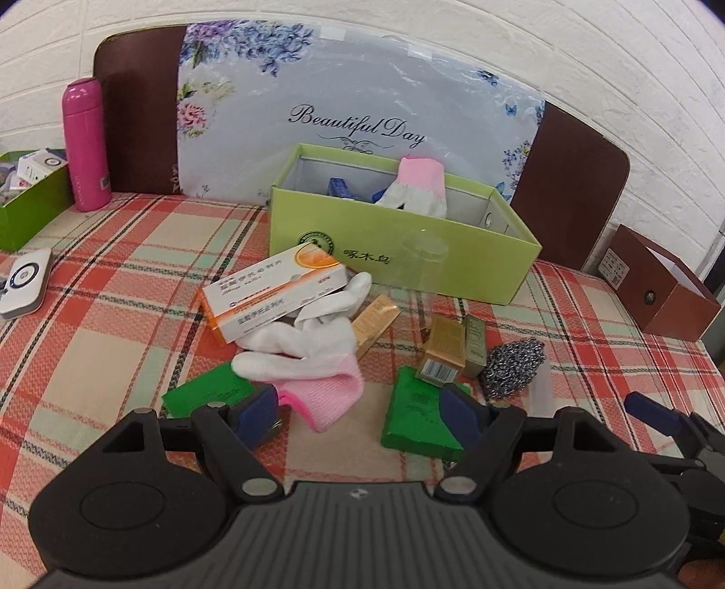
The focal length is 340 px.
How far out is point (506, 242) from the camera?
31.2 centimetres

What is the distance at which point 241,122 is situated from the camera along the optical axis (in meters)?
0.367

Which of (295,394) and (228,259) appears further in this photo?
(228,259)

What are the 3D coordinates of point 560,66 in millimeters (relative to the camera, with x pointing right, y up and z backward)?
(291, 344, -322)

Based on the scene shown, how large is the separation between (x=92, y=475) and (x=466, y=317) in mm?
310

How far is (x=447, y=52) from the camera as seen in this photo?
331mm

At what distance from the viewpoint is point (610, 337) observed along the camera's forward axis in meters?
0.385

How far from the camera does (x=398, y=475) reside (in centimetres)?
20.8

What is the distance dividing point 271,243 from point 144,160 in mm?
286

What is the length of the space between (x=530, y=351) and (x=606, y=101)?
17.16 inches

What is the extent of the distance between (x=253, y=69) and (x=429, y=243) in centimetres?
30.4

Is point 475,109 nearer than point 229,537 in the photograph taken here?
No

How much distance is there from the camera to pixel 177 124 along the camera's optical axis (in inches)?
14.07

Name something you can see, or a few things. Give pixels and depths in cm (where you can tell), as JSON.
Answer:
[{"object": "steel scourer", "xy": [512, 367], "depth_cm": 26.7}, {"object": "orange-and-white medicine box", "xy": [272, 290], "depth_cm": 25.5}, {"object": "green tray", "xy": [27, 212]}, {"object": "open lime-green box", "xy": [398, 258], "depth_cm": 30.9}, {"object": "clear cup", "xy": [421, 263]}, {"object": "pink bottle", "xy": [85, 145]}]

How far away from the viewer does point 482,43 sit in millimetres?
318

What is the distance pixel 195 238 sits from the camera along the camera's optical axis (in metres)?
0.349

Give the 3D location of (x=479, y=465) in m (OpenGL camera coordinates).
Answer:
(0.028, -0.036, -0.067)
